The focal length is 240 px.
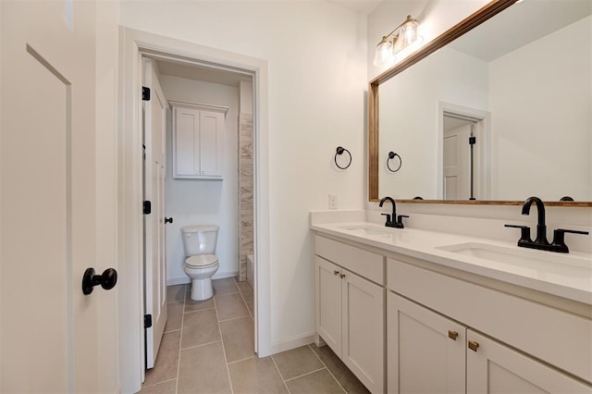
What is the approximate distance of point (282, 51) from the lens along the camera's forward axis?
171 centimetres

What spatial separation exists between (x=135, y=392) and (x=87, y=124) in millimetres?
1530

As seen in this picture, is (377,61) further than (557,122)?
Yes

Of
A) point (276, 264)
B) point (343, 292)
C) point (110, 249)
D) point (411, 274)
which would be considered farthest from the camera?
point (276, 264)

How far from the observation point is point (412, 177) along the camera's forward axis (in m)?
1.72

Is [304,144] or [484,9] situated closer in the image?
[484,9]

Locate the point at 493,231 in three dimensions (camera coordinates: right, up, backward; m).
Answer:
(0.99, -0.17, -1.19)

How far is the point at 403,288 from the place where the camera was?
1021 millimetres

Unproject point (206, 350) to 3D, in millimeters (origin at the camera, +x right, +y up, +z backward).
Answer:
(-641, -1105, -1697)

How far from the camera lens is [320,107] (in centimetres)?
183

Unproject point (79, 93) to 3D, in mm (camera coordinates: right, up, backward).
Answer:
(-542, 257, -590)

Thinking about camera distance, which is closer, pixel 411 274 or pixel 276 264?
pixel 411 274

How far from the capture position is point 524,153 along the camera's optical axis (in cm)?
110

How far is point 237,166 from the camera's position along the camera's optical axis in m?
3.21

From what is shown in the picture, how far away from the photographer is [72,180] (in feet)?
1.82

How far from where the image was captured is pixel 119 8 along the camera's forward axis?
1313mm

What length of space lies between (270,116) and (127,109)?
84 cm

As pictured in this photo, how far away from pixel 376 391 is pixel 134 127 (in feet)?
6.18

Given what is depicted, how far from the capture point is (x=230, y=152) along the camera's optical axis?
3.21 meters

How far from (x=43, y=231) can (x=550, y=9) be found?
192 cm

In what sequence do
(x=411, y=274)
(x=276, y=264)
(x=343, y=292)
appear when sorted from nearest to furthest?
(x=411, y=274) → (x=343, y=292) → (x=276, y=264)

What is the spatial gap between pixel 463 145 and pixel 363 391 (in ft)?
5.01

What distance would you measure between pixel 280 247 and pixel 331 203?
0.53 metres
